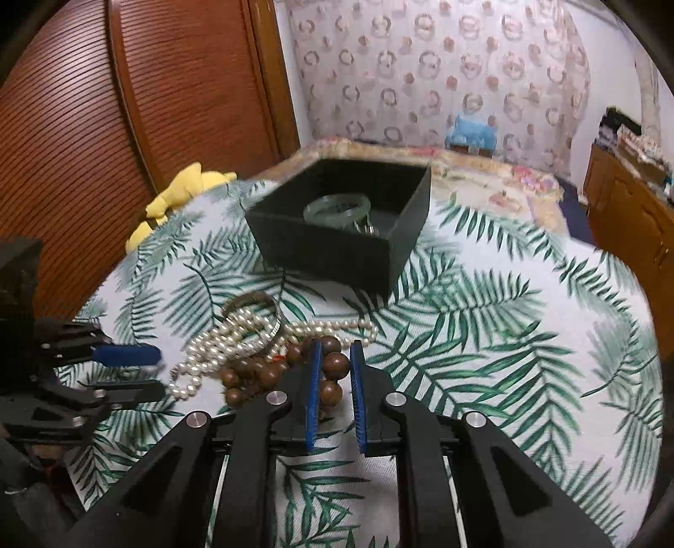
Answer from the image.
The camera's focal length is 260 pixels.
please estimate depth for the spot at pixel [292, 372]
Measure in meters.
0.096
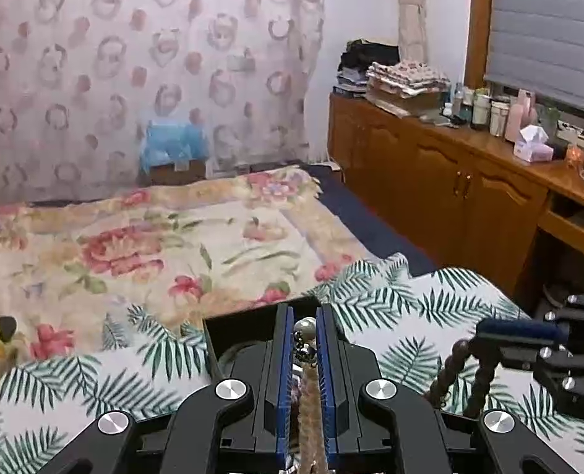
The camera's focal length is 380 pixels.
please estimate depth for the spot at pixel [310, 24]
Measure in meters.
1.978
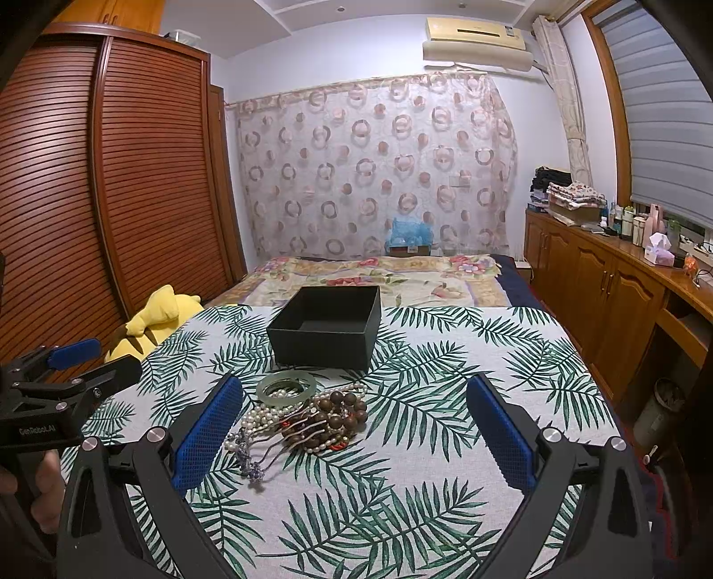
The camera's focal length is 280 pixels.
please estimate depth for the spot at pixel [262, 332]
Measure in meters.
0.436
